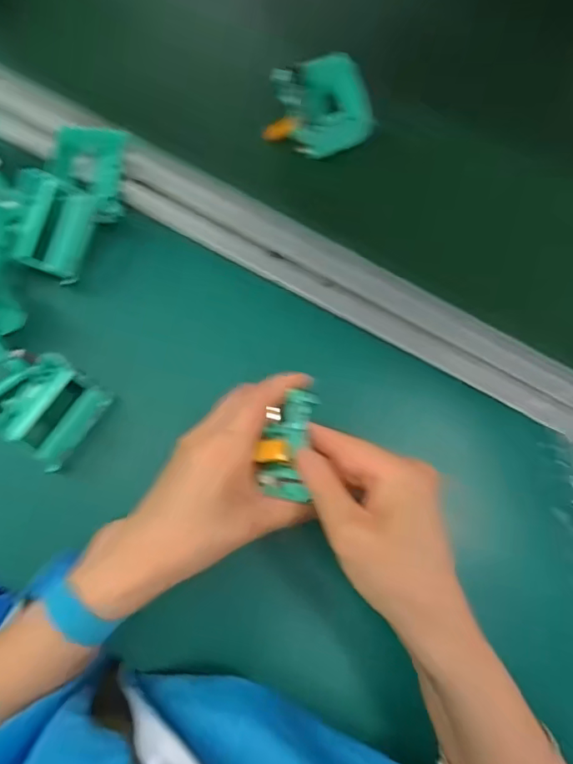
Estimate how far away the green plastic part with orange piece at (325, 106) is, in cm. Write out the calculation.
Opposite edges: (265, 128), (374, 128)
Physical span: about 9.0 cm
Apparent span = 374 - 265 = 109 px
Focal length: about 530 px
Distance from the camera = focal length * physical span / apparent span = 530 * 9.0 / 109 = 43.8 cm
